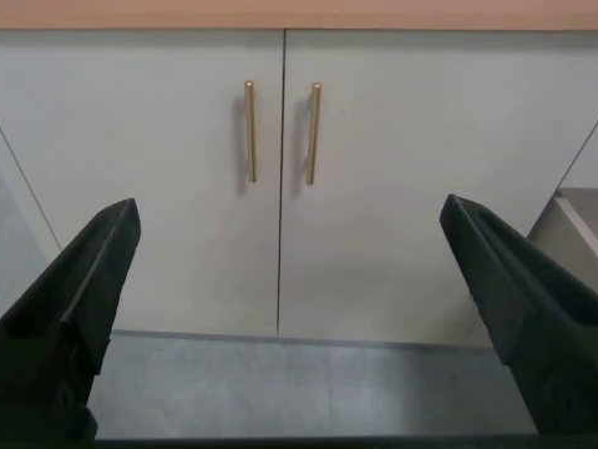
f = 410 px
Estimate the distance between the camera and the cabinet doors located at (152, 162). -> 589 millimetres.
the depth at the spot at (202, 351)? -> 1015 millimetres.
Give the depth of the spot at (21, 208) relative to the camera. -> 641 millimetres.
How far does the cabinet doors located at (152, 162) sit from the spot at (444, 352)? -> 853 millimetres.
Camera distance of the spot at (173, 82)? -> 503 millimetres.
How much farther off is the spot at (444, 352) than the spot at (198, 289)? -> 242 millimetres.
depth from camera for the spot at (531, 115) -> 552 millimetres.
